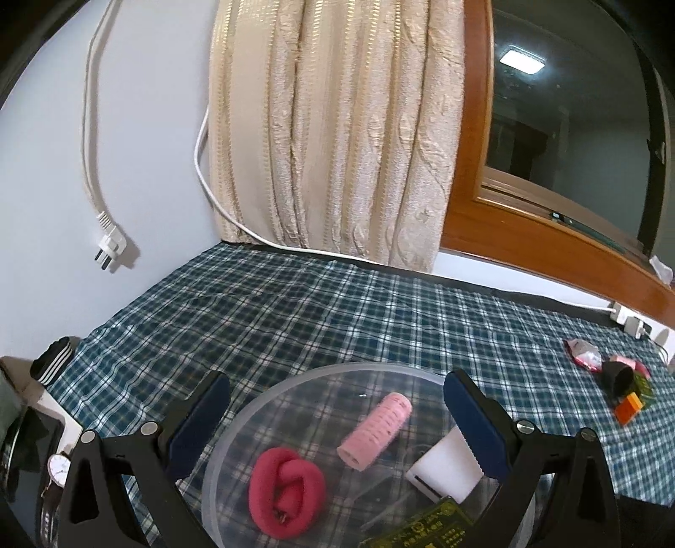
> Which is nearer in depth, the surface at (x=539, y=284) or the white block at (x=446, y=471)?
the white block at (x=446, y=471)
> For this image, determine the depth of the plaid tabletop at (x=337, y=312). (in m)
0.339 m
> Along the optical axis, what's the offset from the surface at (x=463, y=409) to the surface at (x=540, y=288) in m?
0.336 m
> What's the depth to the pink hair roller at (x=375, y=429) in m?
0.172 m
